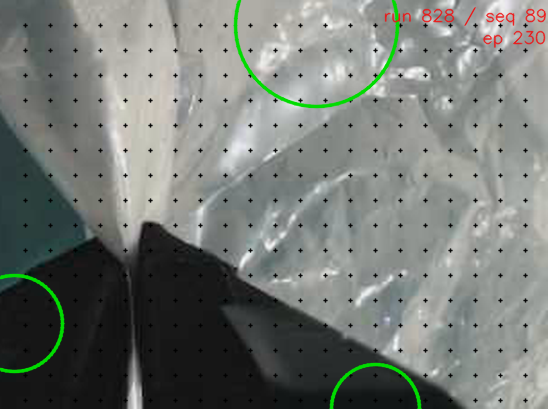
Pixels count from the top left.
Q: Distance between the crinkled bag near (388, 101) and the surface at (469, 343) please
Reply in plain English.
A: As the crow flies, the crinkled bag near (388, 101) to the surface at (469, 343) is 7 cm.
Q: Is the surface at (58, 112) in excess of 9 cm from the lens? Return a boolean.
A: True
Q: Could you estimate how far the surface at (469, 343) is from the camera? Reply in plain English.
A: The range from the camera to the surface at (469, 343) is 25 cm.
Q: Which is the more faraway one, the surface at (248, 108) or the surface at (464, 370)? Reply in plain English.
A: Between the surface at (464, 370) and the surface at (248, 108), the one that lies farther from the camera is the surface at (464, 370).
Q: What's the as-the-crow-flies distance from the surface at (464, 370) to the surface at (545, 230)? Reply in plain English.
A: The distance separating the surface at (464, 370) and the surface at (545, 230) is roughly 4 cm.
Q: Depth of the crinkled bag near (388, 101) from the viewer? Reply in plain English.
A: From the lens, the crinkled bag near (388, 101) is about 21 cm away.
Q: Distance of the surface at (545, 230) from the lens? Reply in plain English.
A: The surface at (545, 230) appears at a camera distance of 27 cm.
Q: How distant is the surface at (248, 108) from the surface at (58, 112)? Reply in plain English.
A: distance from the surface at (58, 112) to the surface at (248, 108) is roughly 4 cm
